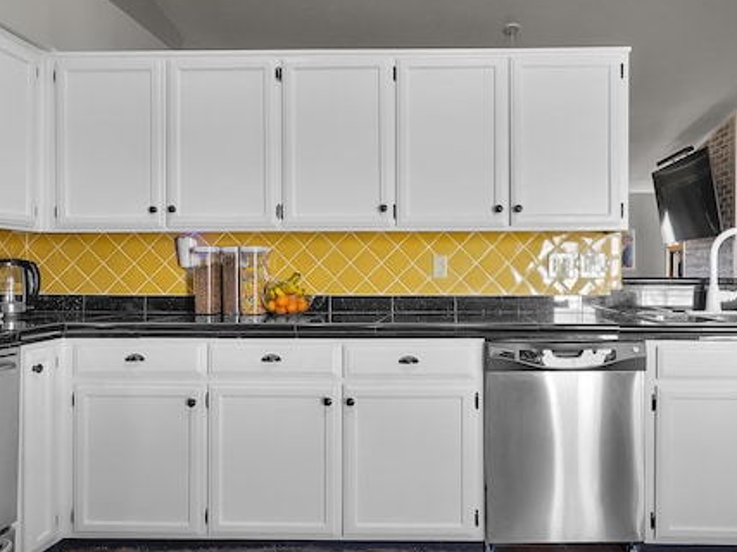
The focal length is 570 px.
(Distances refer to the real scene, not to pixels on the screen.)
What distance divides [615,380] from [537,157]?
1.03 metres

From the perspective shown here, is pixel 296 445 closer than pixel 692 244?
Yes

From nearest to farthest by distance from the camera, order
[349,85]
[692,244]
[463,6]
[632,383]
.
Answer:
1. [632,383]
2. [349,85]
3. [463,6]
4. [692,244]

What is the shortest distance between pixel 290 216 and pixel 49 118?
1.18m

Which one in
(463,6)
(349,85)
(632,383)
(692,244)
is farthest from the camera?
(692,244)

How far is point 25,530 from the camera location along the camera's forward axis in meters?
2.22

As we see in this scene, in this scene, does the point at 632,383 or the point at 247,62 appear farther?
the point at 247,62

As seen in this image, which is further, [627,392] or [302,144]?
[302,144]

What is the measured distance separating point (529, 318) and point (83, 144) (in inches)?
86.4

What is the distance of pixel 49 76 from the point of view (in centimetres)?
274

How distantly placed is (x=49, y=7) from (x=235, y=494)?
2.31 metres

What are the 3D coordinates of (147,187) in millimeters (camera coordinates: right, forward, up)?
(-991, 2720, 408)

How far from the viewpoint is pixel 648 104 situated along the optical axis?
4.83 meters

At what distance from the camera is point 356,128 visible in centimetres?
258

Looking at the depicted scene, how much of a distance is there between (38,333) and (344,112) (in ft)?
4.88

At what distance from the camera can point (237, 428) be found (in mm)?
2301

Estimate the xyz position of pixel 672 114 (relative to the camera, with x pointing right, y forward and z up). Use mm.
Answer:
(2932, 5102, 1561)

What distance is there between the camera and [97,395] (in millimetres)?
2392

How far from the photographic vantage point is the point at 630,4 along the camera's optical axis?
3.25 meters

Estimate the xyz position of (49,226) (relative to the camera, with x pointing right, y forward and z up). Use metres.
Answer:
(-1.44, 2.78, 0.23)

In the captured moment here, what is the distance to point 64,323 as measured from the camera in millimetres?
2408

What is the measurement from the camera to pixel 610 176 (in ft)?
7.95

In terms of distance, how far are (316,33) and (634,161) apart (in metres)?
5.05
